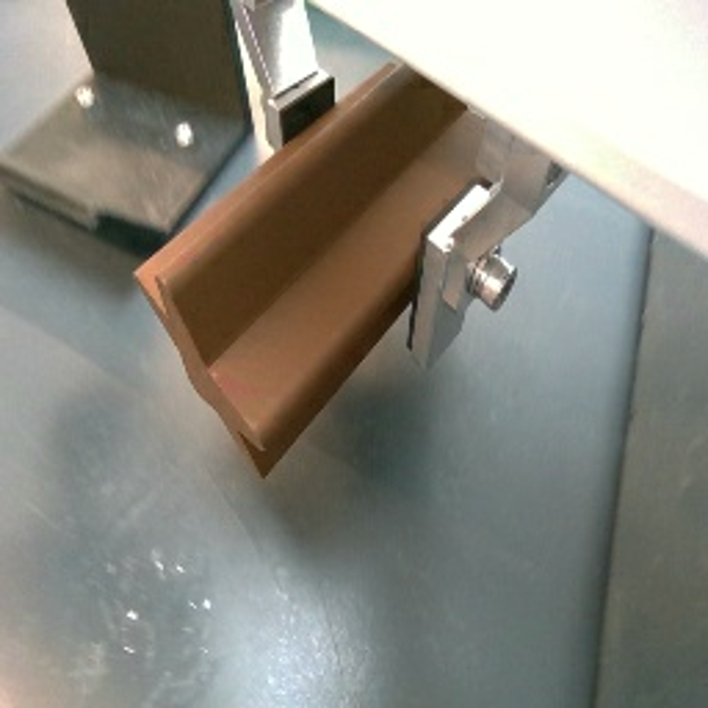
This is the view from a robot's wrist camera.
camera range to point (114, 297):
20 cm.
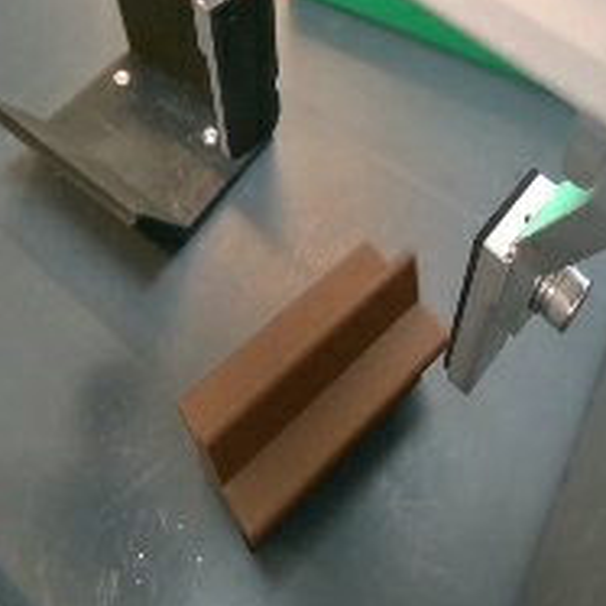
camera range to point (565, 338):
24 cm.
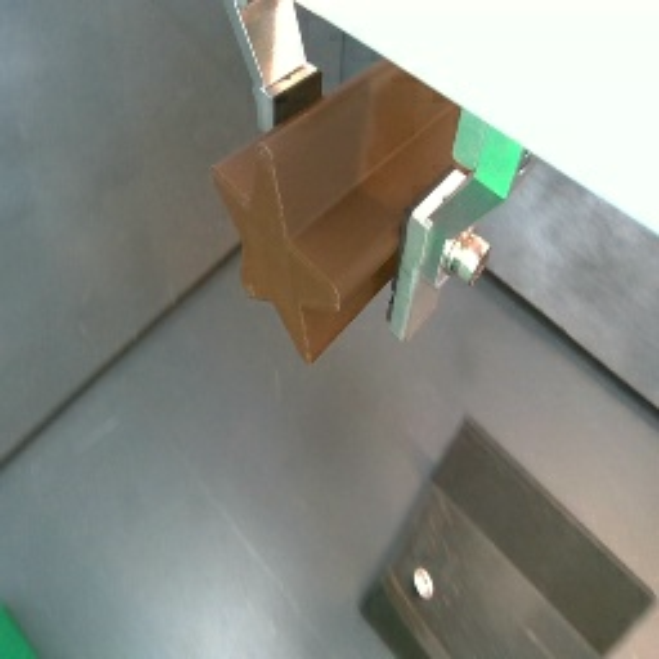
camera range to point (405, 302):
12 cm.
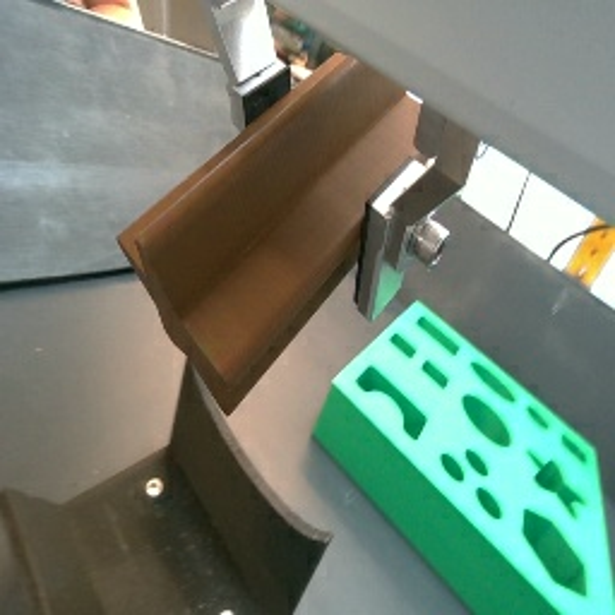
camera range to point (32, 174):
33 cm.
